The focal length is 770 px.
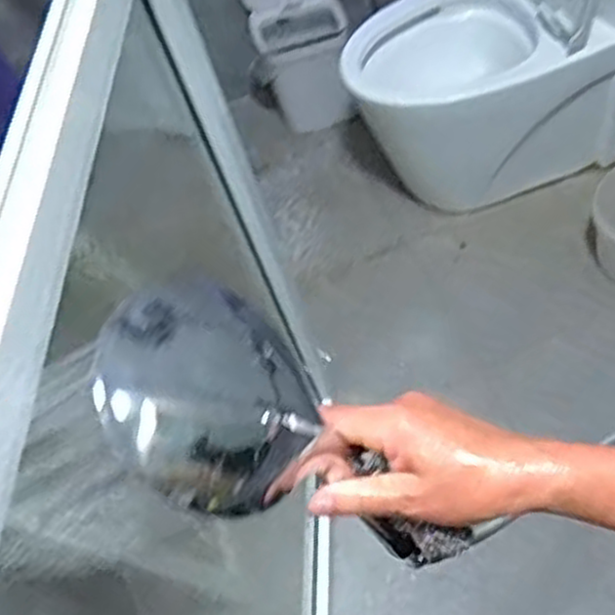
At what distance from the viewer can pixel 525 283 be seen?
1.732 meters

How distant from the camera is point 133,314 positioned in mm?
482

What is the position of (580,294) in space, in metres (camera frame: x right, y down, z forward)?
(0.622, -0.030, 1.665)

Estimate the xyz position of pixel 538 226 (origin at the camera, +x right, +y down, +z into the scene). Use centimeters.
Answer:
(56.1, -19.5, 179.2)

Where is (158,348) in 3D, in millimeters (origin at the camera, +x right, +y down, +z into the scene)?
(-83, 25, 481)

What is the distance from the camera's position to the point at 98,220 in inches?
72.48

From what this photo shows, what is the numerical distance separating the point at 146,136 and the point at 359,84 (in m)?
0.480

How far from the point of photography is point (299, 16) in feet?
6.582

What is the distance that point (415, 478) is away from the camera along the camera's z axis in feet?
1.322

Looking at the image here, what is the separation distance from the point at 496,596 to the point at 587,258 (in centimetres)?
79.6

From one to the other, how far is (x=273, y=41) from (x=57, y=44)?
1.413 meters

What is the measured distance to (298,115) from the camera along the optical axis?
7.079 feet

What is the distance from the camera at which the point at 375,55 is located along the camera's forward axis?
1.803 m

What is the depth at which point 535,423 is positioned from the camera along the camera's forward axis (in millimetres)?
1574

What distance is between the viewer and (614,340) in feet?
5.159
